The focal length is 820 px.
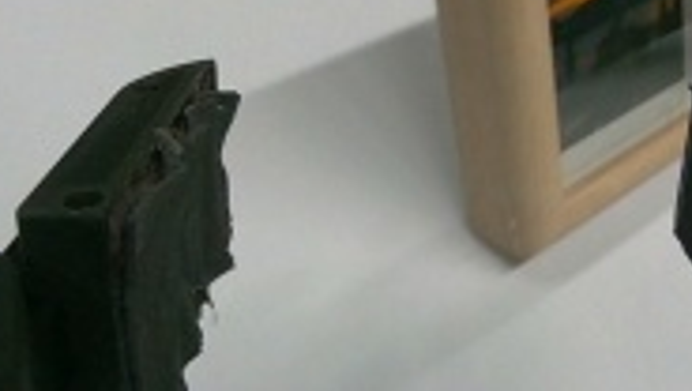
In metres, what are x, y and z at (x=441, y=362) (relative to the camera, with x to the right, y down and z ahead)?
(0.027, 0.046, 0.234)

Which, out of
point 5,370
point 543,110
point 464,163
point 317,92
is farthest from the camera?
point 317,92

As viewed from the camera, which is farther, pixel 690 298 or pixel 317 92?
pixel 317 92

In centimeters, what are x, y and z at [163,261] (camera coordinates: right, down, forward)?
(-1.8, 0.6, 8.2)

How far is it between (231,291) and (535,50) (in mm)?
112

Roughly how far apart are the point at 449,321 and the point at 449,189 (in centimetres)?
5.1

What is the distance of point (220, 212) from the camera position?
0.10m

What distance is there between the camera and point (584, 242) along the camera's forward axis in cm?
26.3

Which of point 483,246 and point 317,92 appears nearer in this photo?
point 483,246

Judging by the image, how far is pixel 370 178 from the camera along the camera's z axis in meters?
0.28

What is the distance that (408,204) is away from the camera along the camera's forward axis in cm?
27.1

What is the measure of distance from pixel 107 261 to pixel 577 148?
7.78 inches

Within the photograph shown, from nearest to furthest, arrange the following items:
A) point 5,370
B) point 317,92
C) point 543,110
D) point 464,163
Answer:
point 5,370, point 543,110, point 464,163, point 317,92

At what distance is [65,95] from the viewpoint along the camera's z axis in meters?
0.30

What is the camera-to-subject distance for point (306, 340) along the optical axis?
0.24 metres

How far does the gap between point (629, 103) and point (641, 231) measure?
0.141ft

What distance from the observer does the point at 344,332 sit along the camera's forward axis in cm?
23.9

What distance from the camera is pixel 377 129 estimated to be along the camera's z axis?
0.29m

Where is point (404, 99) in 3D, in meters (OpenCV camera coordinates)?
(0.022, -0.036, 0.302)

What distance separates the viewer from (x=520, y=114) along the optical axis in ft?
0.73

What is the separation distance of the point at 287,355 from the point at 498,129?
8.6cm

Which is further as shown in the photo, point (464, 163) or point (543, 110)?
point (464, 163)

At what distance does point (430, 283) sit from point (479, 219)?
0.084 ft
